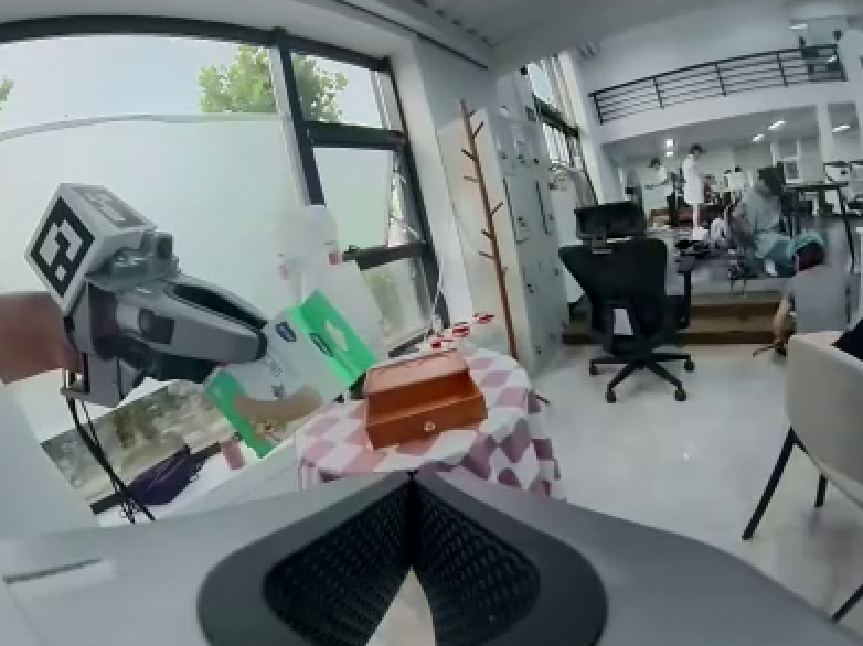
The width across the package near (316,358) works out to 6cm.
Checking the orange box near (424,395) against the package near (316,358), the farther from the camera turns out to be the orange box.
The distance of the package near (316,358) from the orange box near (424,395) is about 55cm.
